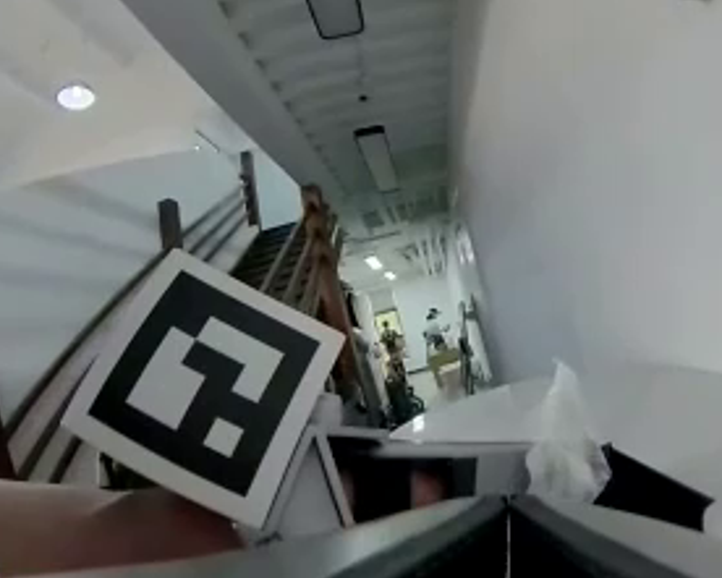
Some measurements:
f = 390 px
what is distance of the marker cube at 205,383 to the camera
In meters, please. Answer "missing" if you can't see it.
about 0.12 m
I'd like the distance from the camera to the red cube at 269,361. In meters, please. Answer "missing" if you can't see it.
missing
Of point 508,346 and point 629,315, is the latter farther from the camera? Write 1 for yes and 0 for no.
0
